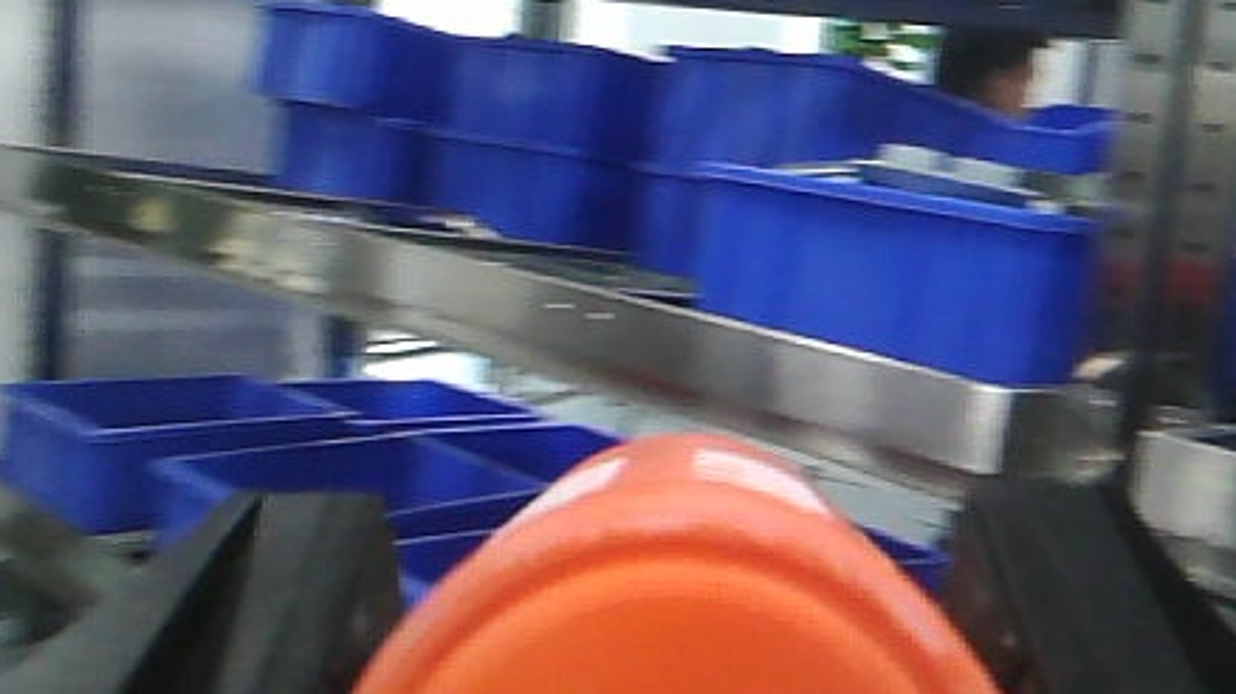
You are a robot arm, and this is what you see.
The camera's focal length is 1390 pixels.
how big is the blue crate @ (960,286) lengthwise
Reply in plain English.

Lengthwise, the blue crate @ (960,286) comes in at around 0.38 m.

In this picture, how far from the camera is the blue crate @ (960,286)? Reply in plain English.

The blue crate @ (960,286) has a depth from the camera of 1.25 m.

